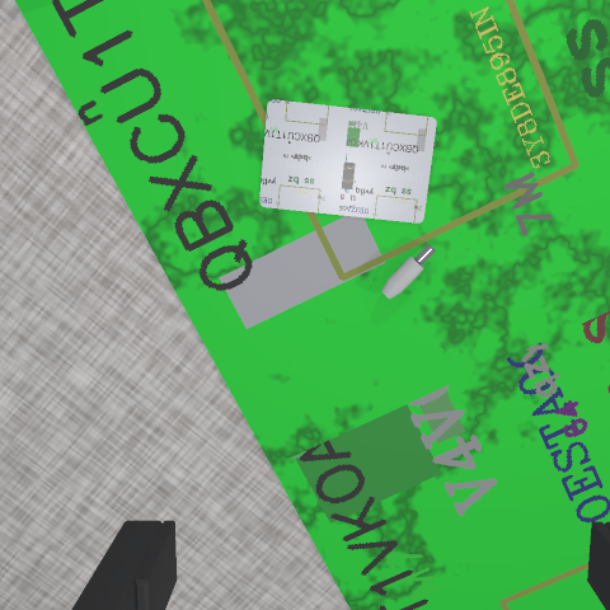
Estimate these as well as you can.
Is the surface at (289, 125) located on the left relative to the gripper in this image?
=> yes
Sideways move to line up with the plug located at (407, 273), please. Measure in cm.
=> right: 3 cm
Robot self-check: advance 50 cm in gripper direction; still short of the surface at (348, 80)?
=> no
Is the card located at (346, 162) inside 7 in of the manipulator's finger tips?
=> no
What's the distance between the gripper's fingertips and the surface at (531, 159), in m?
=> 0.28 m
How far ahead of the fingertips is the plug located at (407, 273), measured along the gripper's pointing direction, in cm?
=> 24 cm
